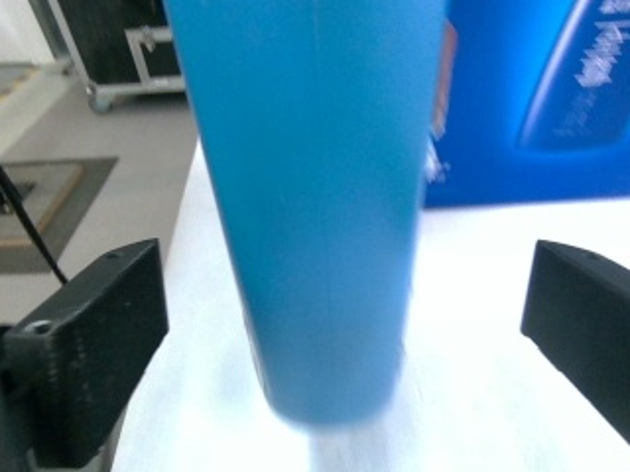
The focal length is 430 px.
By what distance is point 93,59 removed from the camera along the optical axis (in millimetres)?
1652

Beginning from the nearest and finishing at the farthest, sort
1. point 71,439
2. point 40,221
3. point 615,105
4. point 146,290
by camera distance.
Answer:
point 71,439 → point 146,290 → point 615,105 → point 40,221

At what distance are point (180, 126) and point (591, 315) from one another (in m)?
1.783

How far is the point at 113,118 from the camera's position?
1.788 m

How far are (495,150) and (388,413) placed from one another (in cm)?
17.6

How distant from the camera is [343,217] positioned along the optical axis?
0.088 meters

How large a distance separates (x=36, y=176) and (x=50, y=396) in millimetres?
1696

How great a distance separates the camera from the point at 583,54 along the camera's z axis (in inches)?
9.23

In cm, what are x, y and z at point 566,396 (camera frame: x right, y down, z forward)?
(11.8, 7.5, 20.2)

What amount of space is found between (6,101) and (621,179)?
2.436 meters

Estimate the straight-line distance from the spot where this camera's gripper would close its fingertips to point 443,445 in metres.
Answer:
0.125

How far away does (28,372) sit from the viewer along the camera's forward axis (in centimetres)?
6.2

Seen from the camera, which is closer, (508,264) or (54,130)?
(508,264)

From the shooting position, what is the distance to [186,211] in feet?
1.046

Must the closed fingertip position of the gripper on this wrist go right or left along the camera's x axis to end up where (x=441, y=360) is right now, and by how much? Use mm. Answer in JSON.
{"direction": "right", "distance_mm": 58}

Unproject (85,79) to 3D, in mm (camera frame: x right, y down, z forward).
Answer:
(-928, -633, 1696)

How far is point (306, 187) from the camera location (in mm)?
83

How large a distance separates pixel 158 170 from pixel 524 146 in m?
1.382

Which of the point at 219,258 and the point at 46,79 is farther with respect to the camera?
the point at 46,79

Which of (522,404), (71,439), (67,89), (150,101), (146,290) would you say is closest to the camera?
(71,439)

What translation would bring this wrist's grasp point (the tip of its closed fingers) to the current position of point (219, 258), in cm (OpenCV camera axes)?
(-6.9, 0.8, 16.7)

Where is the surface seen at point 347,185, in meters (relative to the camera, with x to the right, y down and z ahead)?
(0.006, -0.010, 0.084)

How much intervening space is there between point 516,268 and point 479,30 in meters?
0.138

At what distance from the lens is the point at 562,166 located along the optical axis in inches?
11.18

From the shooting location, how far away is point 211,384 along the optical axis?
0.701 ft

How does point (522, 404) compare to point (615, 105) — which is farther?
point (615, 105)

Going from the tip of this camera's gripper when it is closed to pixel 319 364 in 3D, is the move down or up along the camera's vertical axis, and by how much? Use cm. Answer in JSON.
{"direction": "down", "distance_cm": 2.8}
